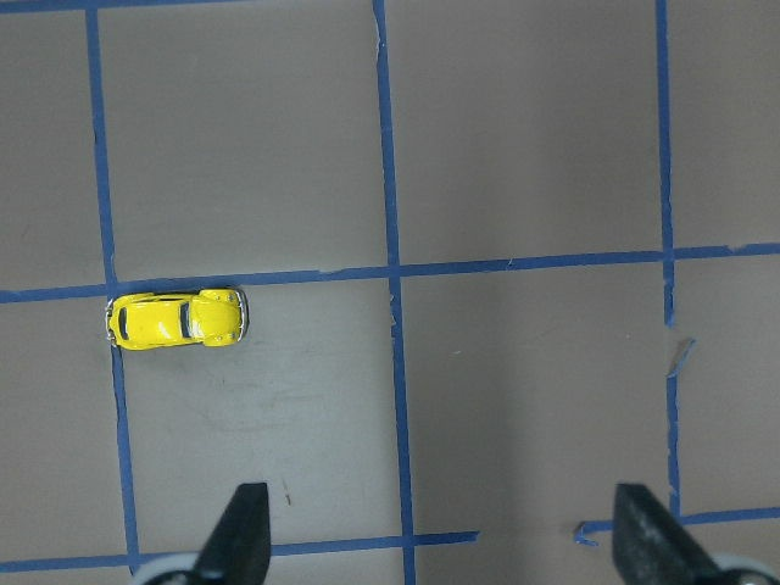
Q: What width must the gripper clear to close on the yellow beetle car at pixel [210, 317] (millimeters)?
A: approximately 42mm
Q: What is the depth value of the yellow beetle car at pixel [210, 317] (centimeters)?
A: approximately 45.9cm
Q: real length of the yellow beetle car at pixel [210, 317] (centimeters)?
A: approximately 11.3cm
